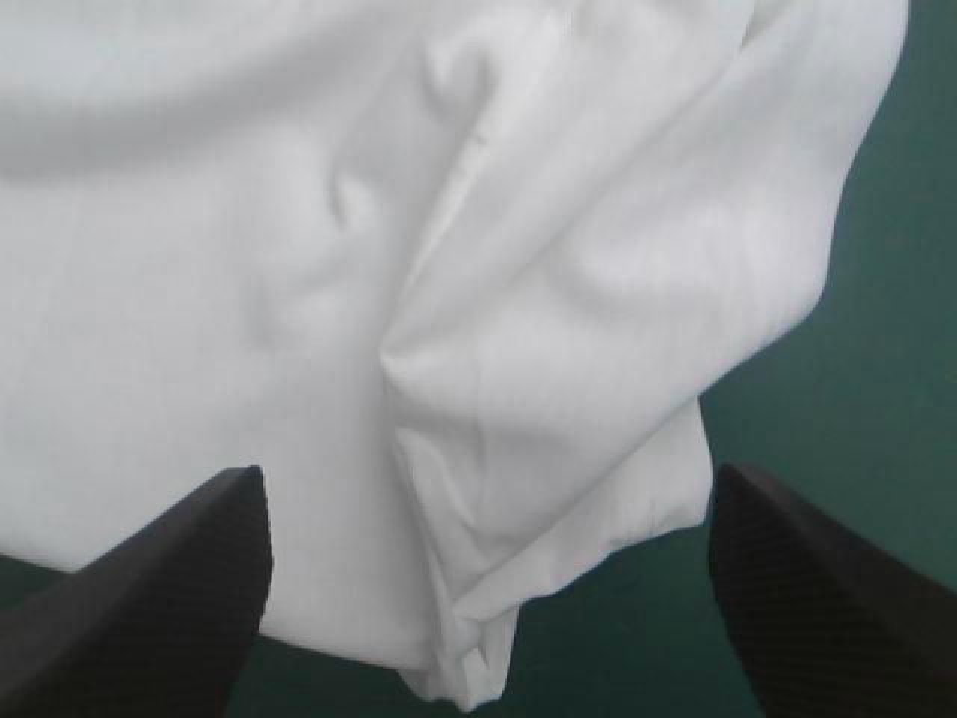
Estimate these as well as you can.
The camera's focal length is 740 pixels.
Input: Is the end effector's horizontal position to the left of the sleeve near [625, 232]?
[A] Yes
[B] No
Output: A
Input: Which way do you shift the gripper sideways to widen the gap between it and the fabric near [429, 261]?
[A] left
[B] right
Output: B
